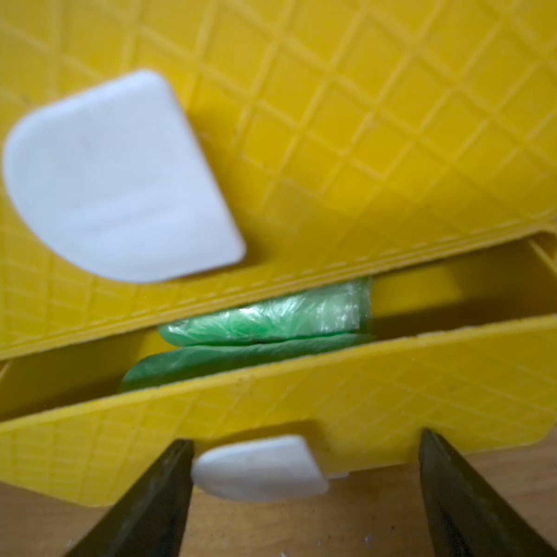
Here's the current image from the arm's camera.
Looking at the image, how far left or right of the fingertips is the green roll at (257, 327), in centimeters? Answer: Left: 1.5 cm
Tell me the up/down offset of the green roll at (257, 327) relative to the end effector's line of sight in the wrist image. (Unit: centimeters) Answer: Up: 2.6 cm
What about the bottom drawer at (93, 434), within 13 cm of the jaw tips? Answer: Yes
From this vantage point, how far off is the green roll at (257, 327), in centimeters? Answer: About 10.6 cm
